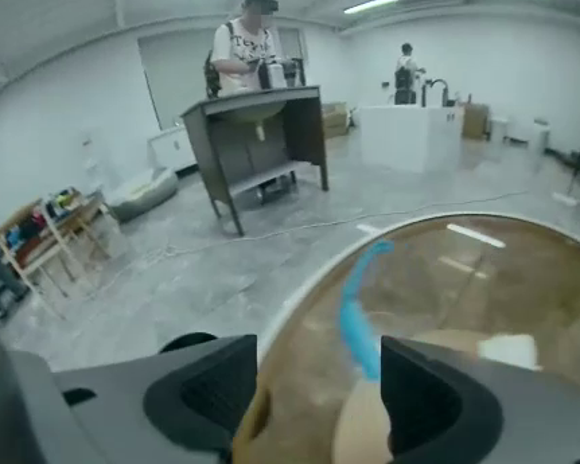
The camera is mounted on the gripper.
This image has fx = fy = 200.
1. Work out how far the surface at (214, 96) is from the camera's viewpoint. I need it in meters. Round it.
about 1.30 m
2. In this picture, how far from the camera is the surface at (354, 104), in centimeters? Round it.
about 469 cm
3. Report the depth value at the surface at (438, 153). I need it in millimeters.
about 1540 mm
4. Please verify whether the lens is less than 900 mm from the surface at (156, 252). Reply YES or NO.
NO
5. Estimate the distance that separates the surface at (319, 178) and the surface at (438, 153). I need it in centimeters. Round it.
about 116 cm
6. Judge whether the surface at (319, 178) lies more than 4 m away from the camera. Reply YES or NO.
NO
